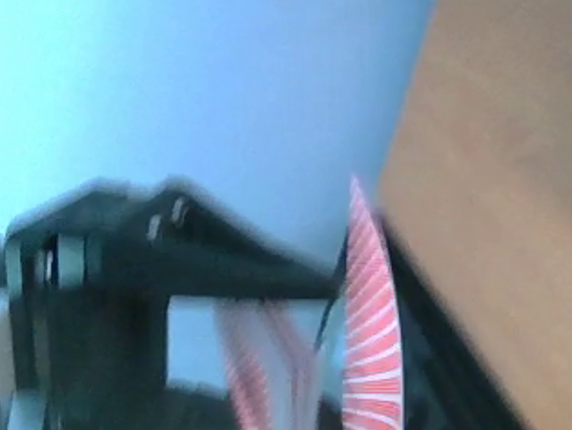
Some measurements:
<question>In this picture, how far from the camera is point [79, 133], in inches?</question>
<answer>24.6 in.</answer>
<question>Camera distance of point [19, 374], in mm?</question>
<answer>228 mm.</answer>
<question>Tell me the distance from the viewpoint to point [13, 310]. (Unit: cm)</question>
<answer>23.2 cm.</answer>
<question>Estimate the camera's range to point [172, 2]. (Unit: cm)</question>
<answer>58.7 cm.</answer>
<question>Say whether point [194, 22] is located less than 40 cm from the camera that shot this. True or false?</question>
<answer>False.</answer>
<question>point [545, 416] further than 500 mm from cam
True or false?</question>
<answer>False.</answer>
